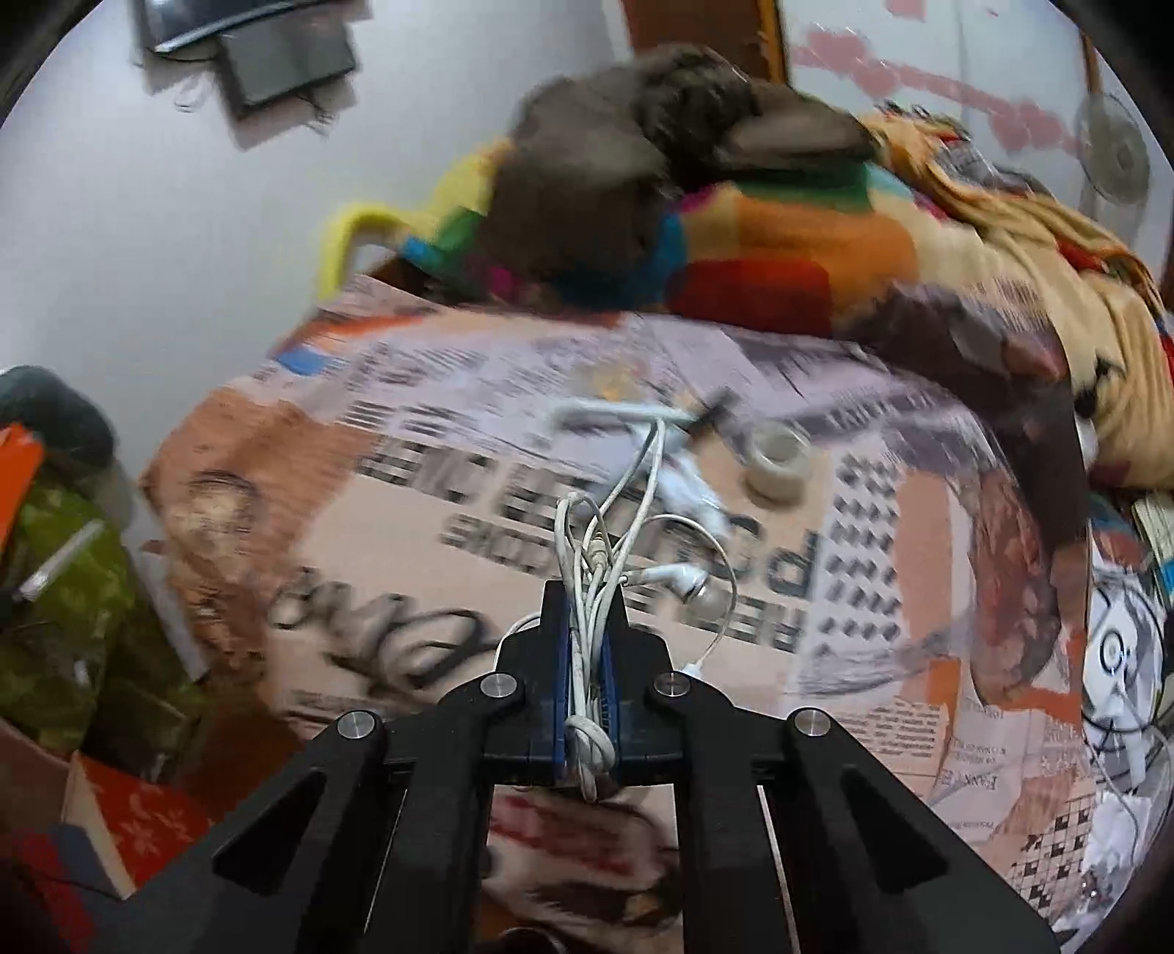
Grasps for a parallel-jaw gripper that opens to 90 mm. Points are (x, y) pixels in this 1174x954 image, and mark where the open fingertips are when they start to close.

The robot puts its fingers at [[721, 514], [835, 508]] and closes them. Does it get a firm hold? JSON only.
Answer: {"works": false, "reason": "slips"}

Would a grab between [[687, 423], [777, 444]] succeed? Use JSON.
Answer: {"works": false, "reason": "finger_hits_object"}

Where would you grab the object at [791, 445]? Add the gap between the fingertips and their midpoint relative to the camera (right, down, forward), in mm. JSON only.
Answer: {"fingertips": [[728, 461], [824, 483]], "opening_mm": 59, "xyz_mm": [117, -8, 242]}

